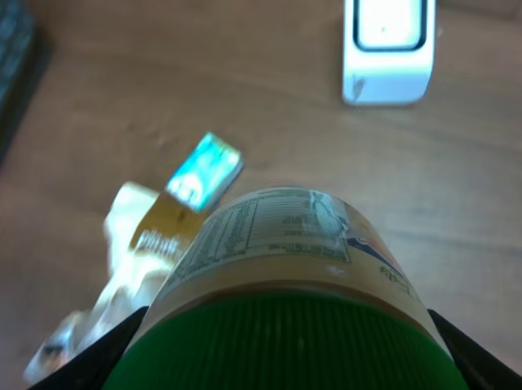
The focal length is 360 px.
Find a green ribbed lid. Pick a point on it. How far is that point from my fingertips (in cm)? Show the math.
Where the fingertips would meet: pixel (295, 327), depth ~ 9.5 cm
Green ribbed lid: pixel (270, 343), depth ~ 5.6 cm
Forward = object depth - fingertip depth = 5.6 - 9.5 = -3.9 cm
Right of the fingertips ~ -0.4 cm
Down from the fingertips ~ -1.2 cm
Straight-line distance = sqrt(forward**2 + right**2 + down**2) = sqrt((-3.9)**2 + (-0.4)**2 + (-1.2)**2) = 4.1 cm
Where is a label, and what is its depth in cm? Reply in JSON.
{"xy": [288, 238], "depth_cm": 8.1}
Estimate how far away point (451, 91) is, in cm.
40.8
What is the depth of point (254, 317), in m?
0.061
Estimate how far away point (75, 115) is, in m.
0.451
